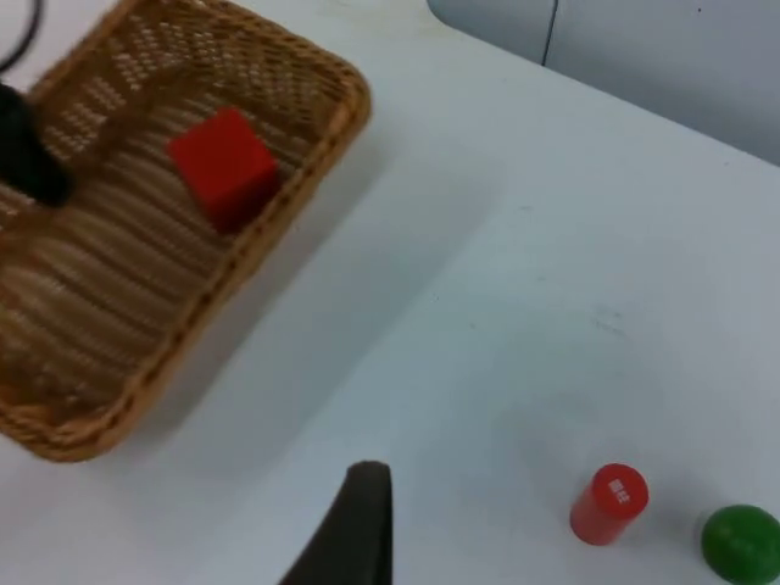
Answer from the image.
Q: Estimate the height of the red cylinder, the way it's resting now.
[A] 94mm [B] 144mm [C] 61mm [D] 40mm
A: C
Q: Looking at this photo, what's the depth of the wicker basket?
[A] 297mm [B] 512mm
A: B
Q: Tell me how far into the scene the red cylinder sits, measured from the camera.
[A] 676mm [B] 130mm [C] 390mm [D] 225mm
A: C
